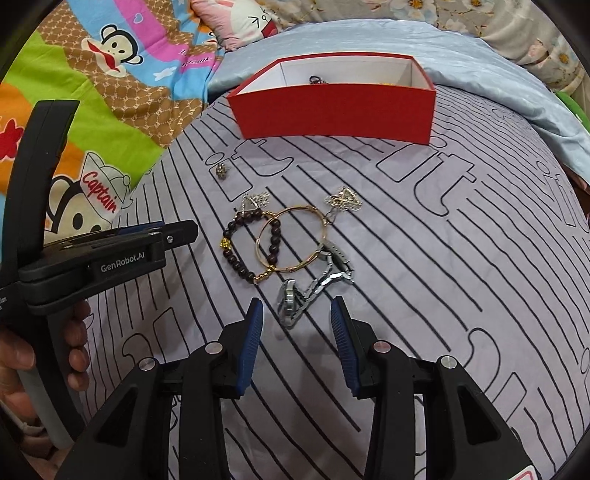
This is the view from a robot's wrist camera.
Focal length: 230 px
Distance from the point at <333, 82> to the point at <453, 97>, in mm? Looks like 211 mm.
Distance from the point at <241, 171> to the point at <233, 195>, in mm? Looks like 34 mm.
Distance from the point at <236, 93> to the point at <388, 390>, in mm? Looks like 311 mm.
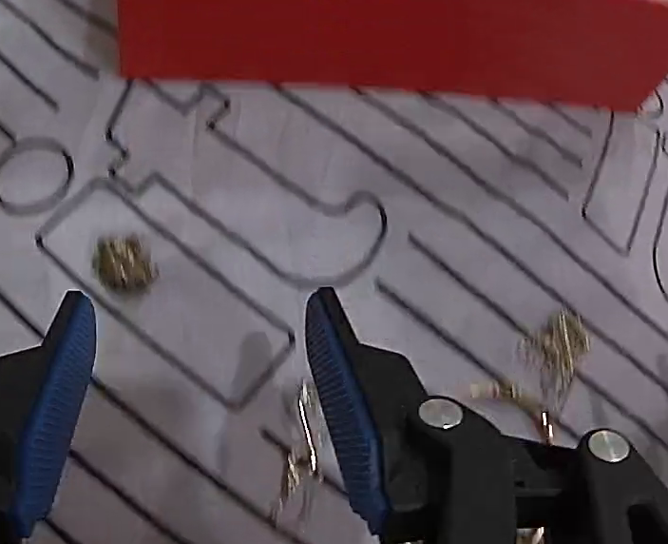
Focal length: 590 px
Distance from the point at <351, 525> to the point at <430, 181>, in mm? Looks like 112 mm.
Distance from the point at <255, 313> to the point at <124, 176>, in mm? Looks like 58 mm.
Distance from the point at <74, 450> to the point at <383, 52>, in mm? Looks like 153 mm.
